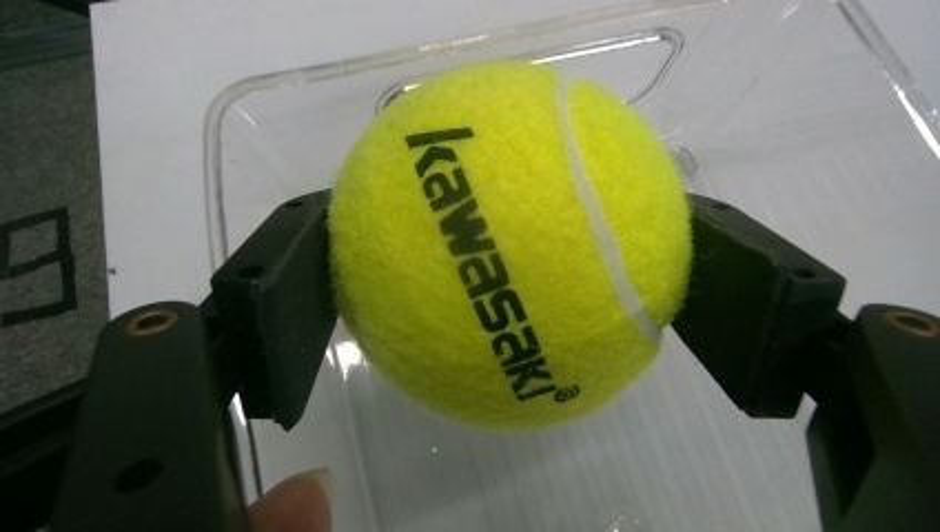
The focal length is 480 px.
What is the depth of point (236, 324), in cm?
7.6
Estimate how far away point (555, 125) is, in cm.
7.7
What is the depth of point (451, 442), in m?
0.152
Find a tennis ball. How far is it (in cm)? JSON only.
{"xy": [511, 238], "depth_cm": 7.5}
